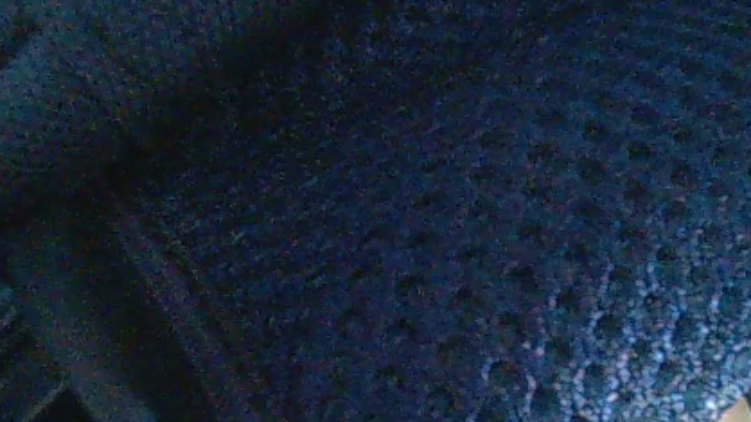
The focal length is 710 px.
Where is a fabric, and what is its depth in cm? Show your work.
Location: (511, 223)
Opposite edges: (353, 5), (739, 396)
Apparent span = √((739 − 353)² + (396 − 5)²) = 549 px
Physical span ≈ 5.4 cm
Depth = focal length × physical span ÷ apparent span = 710 × 5.4 ÷ 549 = 7.0 cm
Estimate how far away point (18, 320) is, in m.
0.06
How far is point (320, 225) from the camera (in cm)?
6.9
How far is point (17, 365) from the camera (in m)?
0.06
